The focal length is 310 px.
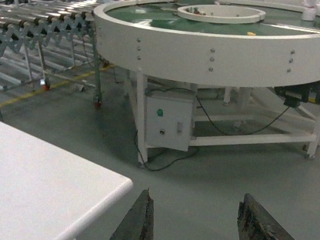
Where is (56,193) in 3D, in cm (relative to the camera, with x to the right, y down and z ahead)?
(-18.7, 13.3, 55.3)

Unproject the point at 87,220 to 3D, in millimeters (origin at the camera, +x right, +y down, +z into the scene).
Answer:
(-119, 166, 499)

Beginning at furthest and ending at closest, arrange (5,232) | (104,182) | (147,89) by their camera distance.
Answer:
(147,89), (104,182), (5,232)

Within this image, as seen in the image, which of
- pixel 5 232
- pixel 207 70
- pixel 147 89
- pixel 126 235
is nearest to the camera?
pixel 126 235

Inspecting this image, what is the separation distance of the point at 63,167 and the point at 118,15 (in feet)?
5.177

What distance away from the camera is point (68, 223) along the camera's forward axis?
0.487 meters

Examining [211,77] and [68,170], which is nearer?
[68,170]

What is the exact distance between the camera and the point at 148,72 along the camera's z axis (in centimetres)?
159.6

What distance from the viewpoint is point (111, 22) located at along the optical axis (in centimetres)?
167.9

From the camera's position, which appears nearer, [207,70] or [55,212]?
[55,212]

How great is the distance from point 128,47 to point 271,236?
1613mm

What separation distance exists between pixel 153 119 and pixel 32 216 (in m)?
1.256

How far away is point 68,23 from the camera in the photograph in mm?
2244

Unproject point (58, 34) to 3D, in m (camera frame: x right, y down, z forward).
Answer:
(-0.708, -0.598, 2.188)

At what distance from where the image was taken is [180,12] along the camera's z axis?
2.083 metres

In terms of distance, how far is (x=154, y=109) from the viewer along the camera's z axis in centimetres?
170.9

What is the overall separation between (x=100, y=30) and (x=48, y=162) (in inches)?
52.02

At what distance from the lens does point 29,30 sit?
6.497 feet

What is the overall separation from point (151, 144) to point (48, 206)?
1.300 meters

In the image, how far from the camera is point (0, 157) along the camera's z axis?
65.9 centimetres

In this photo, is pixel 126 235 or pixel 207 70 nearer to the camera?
pixel 126 235

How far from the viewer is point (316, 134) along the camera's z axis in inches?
78.15

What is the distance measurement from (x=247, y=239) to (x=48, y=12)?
8.065ft
